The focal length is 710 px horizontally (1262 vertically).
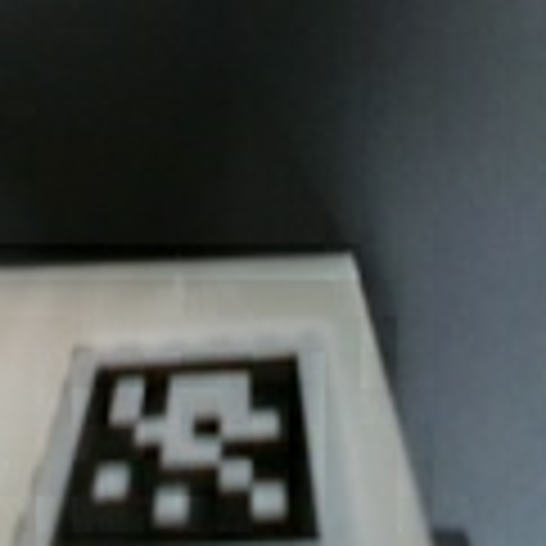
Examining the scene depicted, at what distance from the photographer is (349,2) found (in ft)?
0.276

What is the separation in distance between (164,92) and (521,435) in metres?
0.053

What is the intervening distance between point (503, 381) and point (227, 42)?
43mm

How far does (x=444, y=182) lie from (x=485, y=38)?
0.011 meters

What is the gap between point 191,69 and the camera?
8.5 centimetres

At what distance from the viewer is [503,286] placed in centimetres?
9.1

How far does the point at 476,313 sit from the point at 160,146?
4.2cm

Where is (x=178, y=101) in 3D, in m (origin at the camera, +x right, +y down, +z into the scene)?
(-0.012, -0.012, 0.086)

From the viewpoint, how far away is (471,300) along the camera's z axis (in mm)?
92

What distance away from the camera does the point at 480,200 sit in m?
0.089

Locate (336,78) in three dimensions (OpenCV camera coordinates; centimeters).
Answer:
(0.8, -1.3, 8.6)

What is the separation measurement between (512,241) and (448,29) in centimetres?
1.8

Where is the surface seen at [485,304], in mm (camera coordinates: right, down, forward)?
(27, 2, 92)

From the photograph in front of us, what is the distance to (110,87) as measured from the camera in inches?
3.36

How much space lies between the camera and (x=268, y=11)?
84 millimetres

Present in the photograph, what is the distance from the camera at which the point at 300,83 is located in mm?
86

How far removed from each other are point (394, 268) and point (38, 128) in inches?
1.78

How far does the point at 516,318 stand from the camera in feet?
0.302
